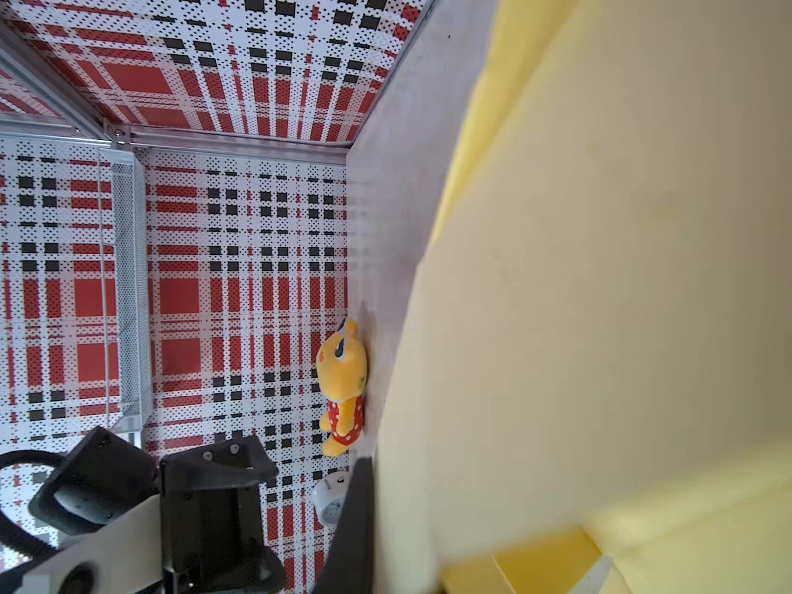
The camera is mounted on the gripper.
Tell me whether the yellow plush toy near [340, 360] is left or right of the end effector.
Left.
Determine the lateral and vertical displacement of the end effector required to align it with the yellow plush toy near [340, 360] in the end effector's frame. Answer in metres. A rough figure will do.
Left by 0.04 metres, down by 0.23 metres.
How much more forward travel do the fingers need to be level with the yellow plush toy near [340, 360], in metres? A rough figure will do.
0.35 metres.
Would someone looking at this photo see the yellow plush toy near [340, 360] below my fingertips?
No.
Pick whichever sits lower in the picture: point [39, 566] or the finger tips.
Point [39, 566].
